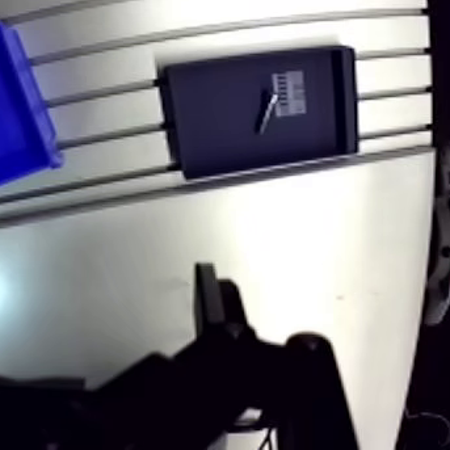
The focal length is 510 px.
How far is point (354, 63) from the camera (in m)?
0.508
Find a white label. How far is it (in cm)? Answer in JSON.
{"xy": [289, 89], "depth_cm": 54.0}
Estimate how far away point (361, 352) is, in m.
0.700
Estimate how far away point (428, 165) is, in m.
0.583
